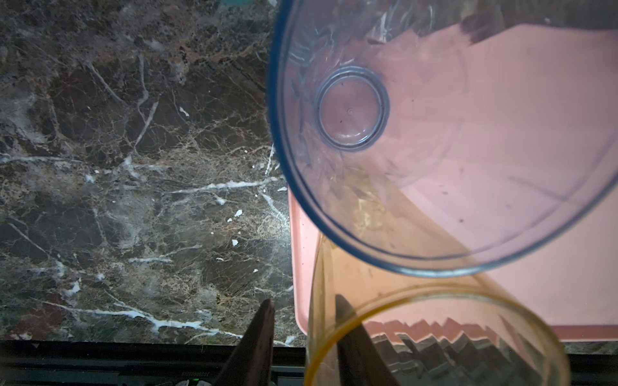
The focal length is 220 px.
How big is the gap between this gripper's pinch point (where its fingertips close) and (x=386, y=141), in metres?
0.14

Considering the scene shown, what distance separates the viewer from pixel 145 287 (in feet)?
0.79

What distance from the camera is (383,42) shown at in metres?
0.17

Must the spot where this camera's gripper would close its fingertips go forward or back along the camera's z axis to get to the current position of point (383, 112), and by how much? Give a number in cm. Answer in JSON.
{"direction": "forward", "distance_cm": 8.4}

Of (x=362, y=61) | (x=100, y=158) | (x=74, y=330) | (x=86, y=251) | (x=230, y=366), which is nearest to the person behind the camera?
(x=230, y=366)

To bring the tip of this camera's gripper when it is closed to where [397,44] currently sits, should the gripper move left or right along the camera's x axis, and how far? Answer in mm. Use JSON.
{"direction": "right", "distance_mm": 73}

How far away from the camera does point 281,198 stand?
206 mm

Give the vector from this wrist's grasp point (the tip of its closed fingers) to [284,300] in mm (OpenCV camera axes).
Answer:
(-19, 67, 144)

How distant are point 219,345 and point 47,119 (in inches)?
10.86

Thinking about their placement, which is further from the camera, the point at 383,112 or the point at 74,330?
the point at 74,330

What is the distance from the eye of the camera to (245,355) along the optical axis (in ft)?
0.21

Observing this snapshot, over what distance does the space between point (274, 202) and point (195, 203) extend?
77mm

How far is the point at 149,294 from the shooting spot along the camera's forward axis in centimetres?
24.2

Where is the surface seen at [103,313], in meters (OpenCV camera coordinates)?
(-0.231, 0.139, 0.252)

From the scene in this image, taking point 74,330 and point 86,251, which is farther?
point 74,330

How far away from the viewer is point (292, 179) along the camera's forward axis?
0.171 ft

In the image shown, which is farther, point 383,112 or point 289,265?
point 289,265

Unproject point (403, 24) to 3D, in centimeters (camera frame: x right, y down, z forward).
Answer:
(7.7, -11.4, 16.4)

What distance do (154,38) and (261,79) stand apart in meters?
0.09

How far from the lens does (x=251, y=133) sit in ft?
0.62

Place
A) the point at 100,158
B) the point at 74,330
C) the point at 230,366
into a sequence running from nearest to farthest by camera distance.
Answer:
the point at 230,366
the point at 100,158
the point at 74,330

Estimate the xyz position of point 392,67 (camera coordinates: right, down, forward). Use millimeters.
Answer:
(70, -87, 169)

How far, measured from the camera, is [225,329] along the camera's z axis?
25.2 cm

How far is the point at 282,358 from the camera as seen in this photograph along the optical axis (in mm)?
264

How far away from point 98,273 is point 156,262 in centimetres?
7.0

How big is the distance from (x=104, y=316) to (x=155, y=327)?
0.06 meters

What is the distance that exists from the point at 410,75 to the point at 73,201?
328 mm
